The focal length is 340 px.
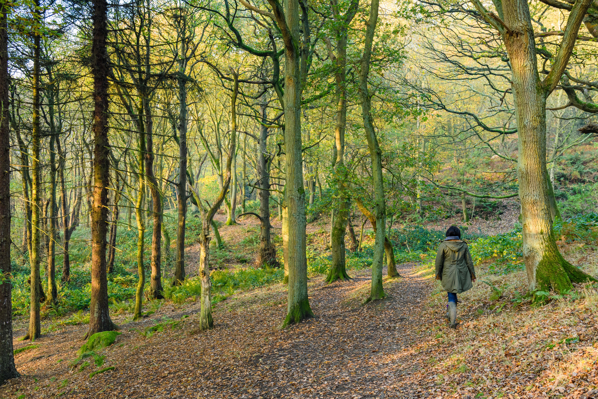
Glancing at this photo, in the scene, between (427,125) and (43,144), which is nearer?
(43,144)

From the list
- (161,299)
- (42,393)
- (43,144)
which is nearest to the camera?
(42,393)

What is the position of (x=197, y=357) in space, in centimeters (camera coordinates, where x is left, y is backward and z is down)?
(214, -716, 332)

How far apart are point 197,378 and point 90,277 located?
50.1ft

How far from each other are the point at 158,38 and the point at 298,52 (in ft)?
30.8

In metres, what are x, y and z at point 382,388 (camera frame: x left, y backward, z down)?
(-1.15, -4.64, 2.58)

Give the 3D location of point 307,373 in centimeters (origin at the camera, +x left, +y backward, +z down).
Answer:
(-15, -563, 288)

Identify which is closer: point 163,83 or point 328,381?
point 328,381

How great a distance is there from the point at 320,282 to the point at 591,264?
8.13 m

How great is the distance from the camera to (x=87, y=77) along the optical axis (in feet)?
41.8

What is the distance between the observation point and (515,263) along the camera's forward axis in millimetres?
9797

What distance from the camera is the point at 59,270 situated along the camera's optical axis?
1933 cm

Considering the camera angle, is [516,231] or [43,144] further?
[43,144]

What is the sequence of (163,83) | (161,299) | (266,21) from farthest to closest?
(161,299) → (163,83) → (266,21)

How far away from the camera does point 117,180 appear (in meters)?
9.38

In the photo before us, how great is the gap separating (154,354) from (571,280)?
826 centimetres

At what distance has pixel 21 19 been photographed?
597 centimetres

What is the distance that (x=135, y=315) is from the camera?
35.7 feet

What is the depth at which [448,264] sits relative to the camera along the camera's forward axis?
247 inches

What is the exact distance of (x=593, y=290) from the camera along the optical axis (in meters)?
4.77

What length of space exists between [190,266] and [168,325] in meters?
11.1

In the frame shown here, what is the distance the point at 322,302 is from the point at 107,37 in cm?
958

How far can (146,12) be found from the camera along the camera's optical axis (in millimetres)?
10734
